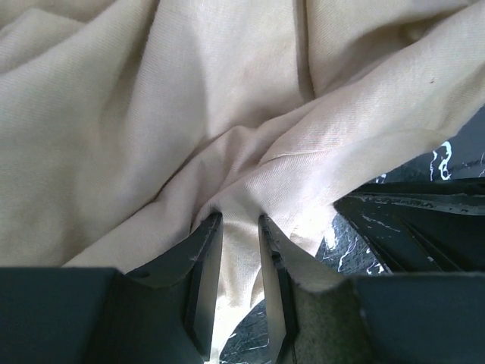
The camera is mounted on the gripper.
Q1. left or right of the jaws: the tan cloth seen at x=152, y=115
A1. left

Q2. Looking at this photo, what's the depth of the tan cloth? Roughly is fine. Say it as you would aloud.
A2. eleven centimetres

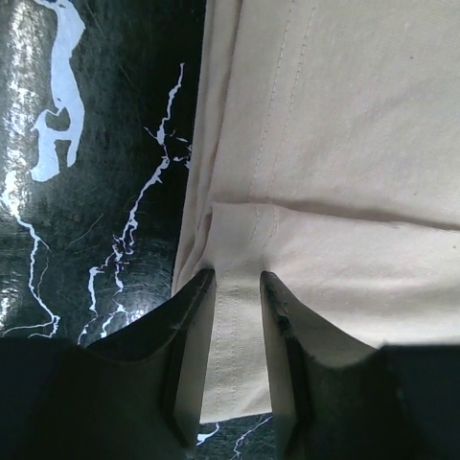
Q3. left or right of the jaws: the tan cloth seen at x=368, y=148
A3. right

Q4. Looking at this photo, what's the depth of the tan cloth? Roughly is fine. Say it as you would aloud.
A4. fourteen centimetres

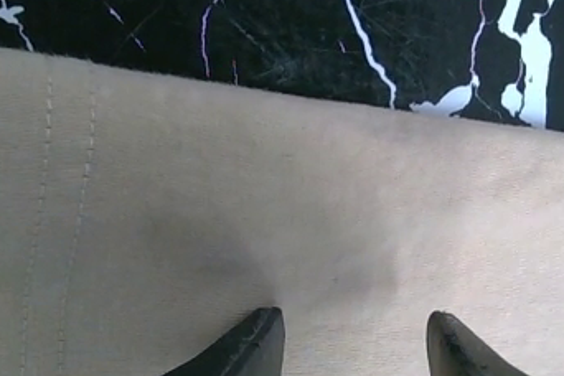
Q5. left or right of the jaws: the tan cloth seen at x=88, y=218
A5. left

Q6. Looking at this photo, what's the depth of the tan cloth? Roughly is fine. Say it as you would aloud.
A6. twelve centimetres

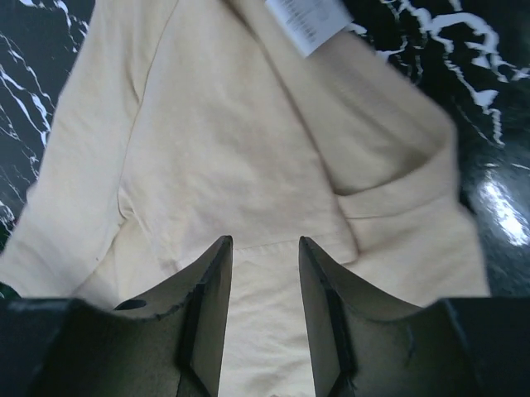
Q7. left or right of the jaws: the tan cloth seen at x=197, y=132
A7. left

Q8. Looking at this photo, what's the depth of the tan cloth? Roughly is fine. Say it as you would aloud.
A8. twenty-two centimetres

